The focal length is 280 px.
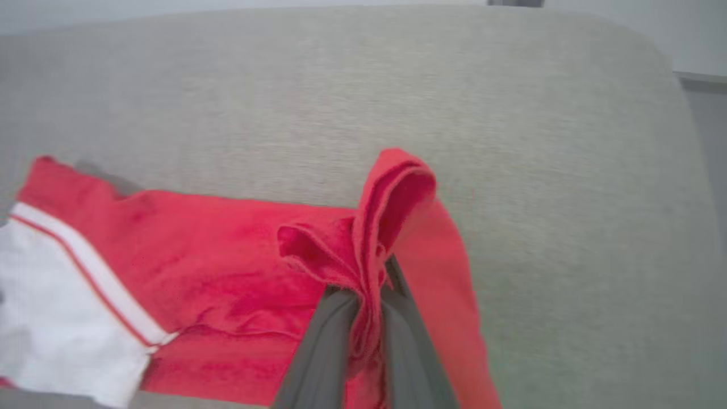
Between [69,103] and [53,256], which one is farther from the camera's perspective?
[69,103]

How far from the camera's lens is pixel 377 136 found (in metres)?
0.226

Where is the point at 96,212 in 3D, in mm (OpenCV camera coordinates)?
(-176, 6, 180)

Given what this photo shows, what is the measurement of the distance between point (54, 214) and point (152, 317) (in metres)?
0.105

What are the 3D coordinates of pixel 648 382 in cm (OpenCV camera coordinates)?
(16.9, 10.6, 15.4)

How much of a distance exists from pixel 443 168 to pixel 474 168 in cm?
2.3

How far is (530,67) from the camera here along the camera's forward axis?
24.3cm

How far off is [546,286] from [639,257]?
6.6cm

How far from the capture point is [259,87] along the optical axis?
25.4cm

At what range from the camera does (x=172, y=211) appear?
7.37 inches

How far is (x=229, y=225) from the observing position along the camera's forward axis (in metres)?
0.182

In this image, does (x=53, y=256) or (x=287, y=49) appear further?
(x=287, y=49)

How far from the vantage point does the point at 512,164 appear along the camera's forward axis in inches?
8.20

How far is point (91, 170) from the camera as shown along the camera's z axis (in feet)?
0.778

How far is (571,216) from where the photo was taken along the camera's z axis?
19.1 centimetres

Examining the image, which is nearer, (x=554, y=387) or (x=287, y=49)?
(x=554, y=387)

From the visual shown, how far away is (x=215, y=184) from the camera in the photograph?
0.222 meters

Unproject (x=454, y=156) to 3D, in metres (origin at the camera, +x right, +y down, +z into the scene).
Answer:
(0.070, -0.036, 0.214)

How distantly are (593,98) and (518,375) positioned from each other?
223mm

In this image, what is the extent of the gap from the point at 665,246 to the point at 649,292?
35 mm

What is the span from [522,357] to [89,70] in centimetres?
47.3
